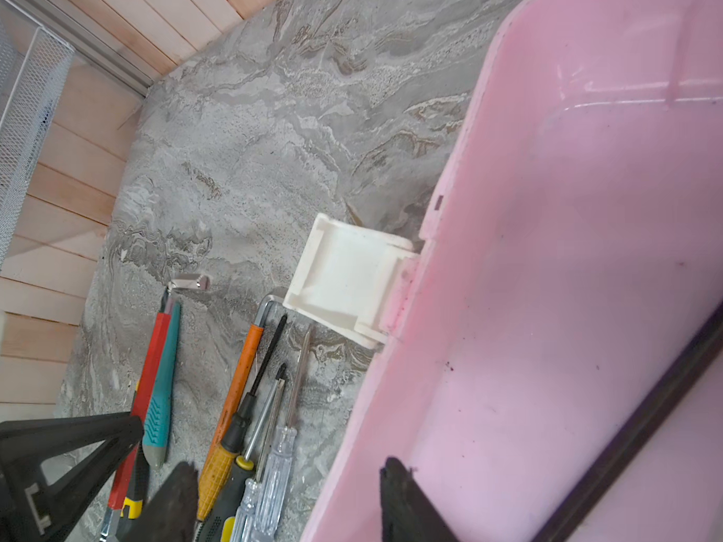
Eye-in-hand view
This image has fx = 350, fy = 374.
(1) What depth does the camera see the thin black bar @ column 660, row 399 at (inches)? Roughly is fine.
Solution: 7
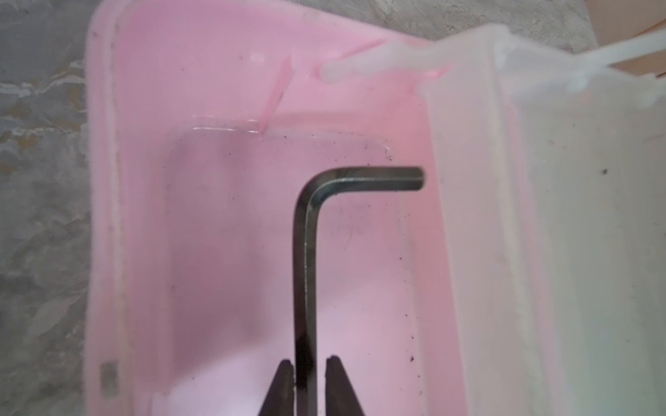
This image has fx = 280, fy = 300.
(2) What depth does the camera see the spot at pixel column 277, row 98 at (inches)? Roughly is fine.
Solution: 5
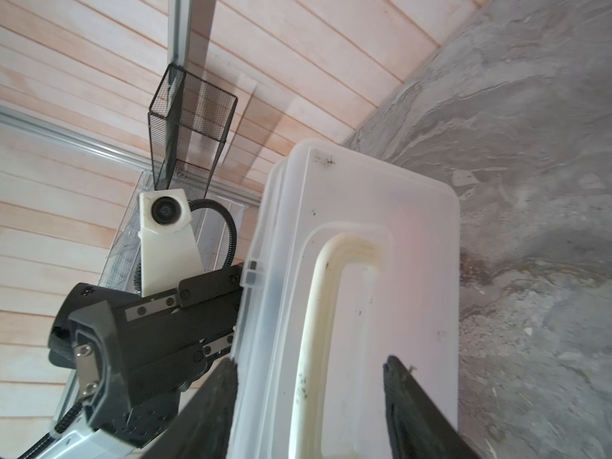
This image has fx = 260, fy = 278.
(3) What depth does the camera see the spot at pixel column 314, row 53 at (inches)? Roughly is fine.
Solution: 18
